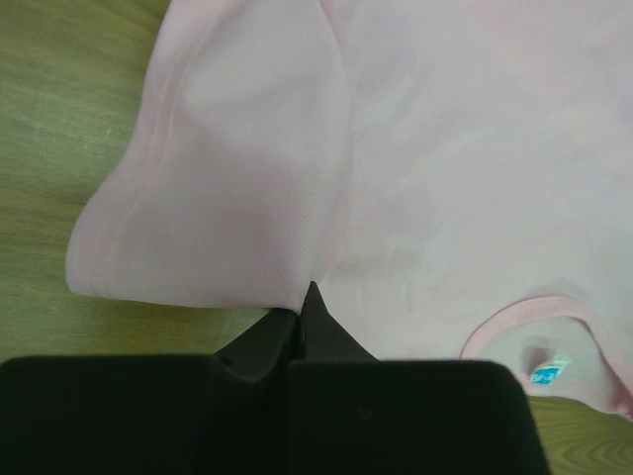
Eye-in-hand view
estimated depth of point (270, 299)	6 inches
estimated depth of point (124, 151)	6 inches
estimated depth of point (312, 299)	5 inches
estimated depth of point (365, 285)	8 inches
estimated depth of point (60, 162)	6 inches
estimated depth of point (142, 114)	6 inches
